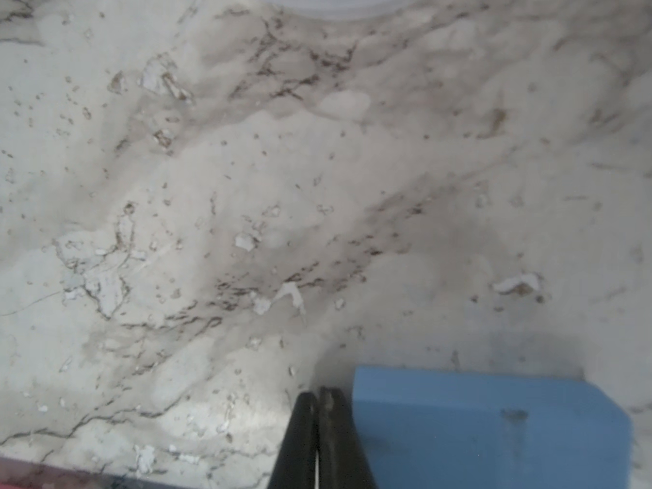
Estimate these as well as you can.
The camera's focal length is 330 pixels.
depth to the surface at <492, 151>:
0.084 meters
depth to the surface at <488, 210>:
0.086 meters
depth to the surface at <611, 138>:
0.079 meters
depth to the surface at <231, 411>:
0.107 meters
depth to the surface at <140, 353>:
0.109 meters
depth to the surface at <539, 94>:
0.080 meters
